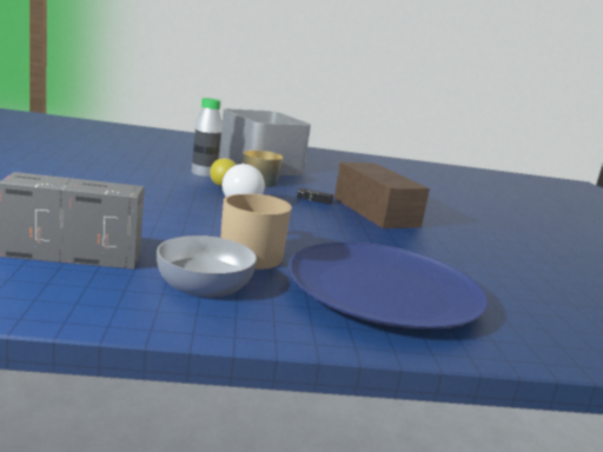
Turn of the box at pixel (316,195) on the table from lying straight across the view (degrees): 16
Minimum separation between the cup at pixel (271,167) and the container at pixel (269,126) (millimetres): 14
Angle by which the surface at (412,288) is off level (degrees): 0
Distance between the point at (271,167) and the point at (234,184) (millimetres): 139
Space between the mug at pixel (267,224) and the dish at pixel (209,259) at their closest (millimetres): 6
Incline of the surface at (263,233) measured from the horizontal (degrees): 89
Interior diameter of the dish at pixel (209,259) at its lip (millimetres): 91
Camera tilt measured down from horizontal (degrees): 18
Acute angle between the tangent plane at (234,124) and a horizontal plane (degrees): 90
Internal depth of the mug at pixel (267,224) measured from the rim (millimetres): 58
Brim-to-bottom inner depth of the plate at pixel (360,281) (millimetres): 12
